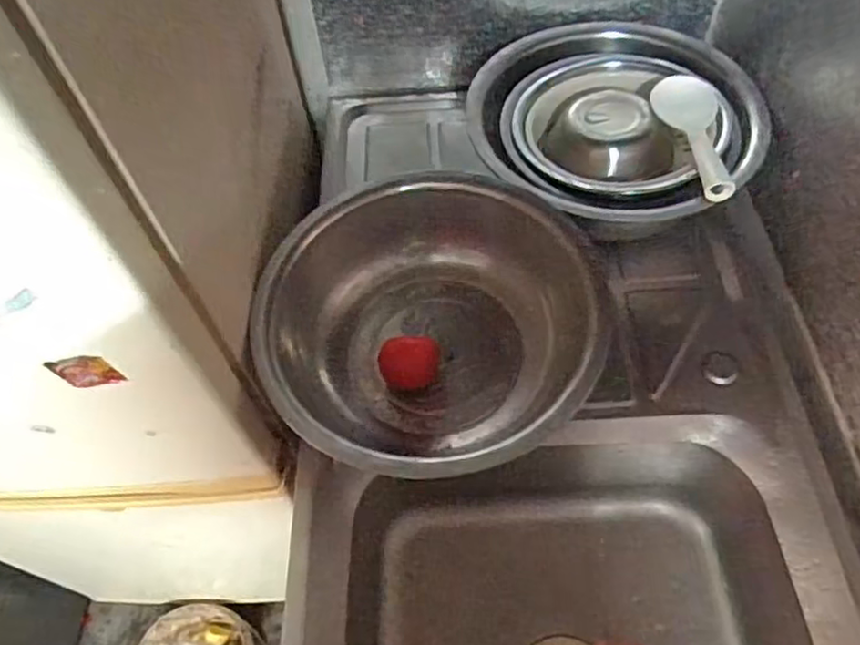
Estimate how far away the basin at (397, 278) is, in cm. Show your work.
Edges: (248, 326), (613, 326)
Real size parallel to the image plane ≈ 36.8 cm
Size in the image = 613 - 248 = 365 px
Focal length ≈ 650 px
Distance = focal length · real size / size in the image = 650 · 36.8 / 365 = 65.5 cm
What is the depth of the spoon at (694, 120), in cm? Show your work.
Edges: (666, 77), (735, 192)
Real size parallel to the image plane ≈ 14.5 cm
Size in the image = √((735 - 666)² + (192 - 77)²) = 134 px
Distance = focal length · real size / size in the image = 650 · 14.5 / 134 = 70.3 cm
